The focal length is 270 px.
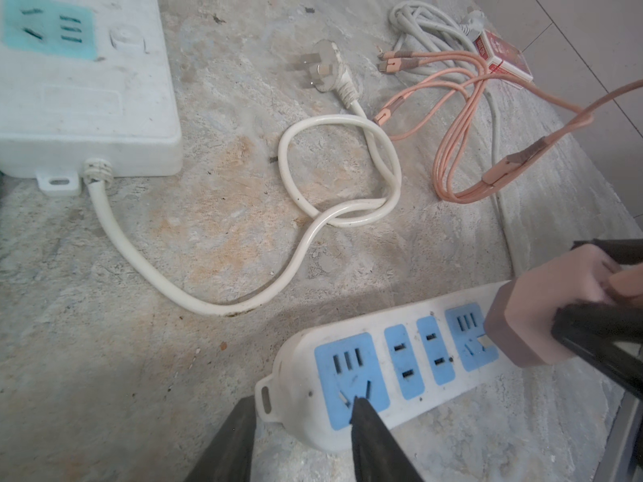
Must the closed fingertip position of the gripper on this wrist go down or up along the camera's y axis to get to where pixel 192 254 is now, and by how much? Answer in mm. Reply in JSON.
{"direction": "up", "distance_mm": 49}

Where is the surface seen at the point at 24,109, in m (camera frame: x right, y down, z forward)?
(-0.124, -0.051, 0.107)

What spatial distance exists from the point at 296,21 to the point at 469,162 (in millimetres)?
222

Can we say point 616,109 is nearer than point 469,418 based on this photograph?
No

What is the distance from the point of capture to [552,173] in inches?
15.25

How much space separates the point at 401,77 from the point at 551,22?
1.347 ft

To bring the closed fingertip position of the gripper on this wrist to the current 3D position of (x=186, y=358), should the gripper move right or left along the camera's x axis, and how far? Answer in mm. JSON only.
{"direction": "left", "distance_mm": 58}

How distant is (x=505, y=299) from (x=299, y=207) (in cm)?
12.6

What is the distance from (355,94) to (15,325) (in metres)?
0.255

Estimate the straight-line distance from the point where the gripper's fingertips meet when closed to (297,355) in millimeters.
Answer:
29

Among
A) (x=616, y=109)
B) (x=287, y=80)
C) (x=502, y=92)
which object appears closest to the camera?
(x=287, y=80)

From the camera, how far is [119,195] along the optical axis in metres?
0.139

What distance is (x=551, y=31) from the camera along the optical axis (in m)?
0.518

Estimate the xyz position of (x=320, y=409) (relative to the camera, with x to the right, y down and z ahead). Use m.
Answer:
(-0.001, 0.069, 0.114)

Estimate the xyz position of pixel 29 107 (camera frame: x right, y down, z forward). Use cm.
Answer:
(-12.3, -5.3, 10.8)

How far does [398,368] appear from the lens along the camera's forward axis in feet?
0.458

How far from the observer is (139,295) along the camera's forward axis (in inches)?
4.94

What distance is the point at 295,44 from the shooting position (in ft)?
0.833

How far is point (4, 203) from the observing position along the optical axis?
116 millimetres

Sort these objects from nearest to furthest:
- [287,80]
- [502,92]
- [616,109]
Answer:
[287,80] < [502,92] < [616,109]

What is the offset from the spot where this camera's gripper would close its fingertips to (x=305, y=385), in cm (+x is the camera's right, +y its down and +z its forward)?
(0.0, 0.4, 2.4)

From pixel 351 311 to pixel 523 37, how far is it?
0.644 m

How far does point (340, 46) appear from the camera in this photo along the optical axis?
0.285 metres

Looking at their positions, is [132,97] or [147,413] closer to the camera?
[147,413]

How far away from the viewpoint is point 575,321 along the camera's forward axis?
105 mm

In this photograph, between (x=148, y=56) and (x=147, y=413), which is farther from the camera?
(x=148, y=56)

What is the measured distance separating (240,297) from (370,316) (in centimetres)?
7.2
